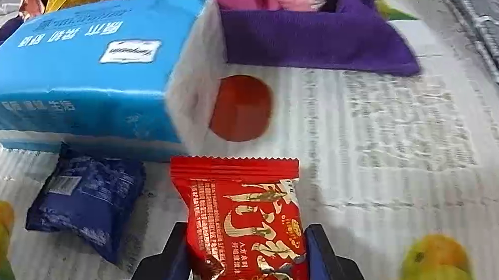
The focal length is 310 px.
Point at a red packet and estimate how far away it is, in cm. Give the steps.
Position in the image: (248, 243)
Endpoints: (188, 246), (305, 242)
Size in the image = sqrt((305 - 188)^2 + (246 - 242)^2) = 117 px
True size: about 4.1 cm
Distance = focal length * true size / size in the image = 310 * 4.1 / 117 = 10.9 cm
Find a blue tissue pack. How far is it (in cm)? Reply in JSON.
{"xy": [102, 72], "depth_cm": 11.8}
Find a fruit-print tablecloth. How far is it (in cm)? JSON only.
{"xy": [418, 163], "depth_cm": 14.6}
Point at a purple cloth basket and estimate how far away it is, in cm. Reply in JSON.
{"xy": [318, 38], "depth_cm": 17.8}
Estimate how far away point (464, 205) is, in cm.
12.9
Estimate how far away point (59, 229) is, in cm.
12.4
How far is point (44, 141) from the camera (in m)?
0.153
